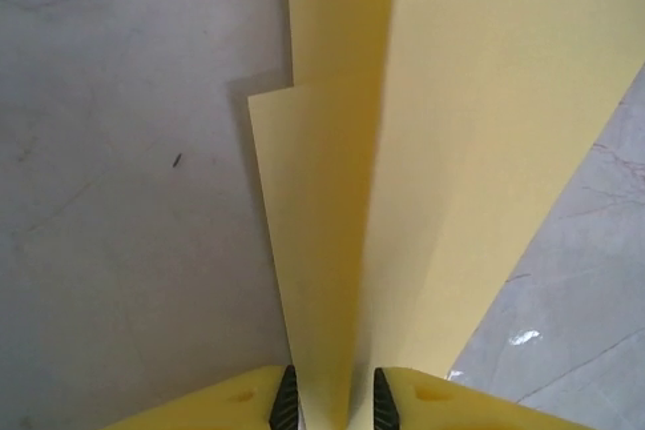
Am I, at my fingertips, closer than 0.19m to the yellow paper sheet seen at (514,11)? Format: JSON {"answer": true}
